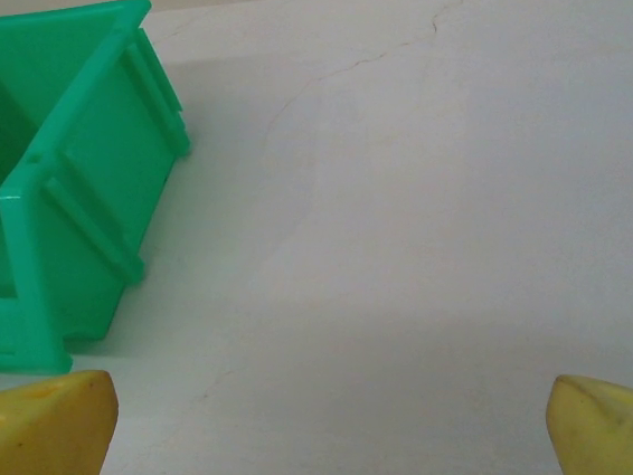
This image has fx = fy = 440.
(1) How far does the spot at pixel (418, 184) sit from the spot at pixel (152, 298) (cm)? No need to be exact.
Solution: ~14 centimetres.
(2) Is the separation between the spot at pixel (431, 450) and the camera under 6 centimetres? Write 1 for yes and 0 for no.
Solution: 0
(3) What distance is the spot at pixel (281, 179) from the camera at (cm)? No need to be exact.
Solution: ~24 centimetres.
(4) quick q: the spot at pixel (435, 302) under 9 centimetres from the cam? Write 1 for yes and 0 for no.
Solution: 0
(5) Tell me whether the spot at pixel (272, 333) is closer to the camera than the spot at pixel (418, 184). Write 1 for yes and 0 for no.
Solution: 1
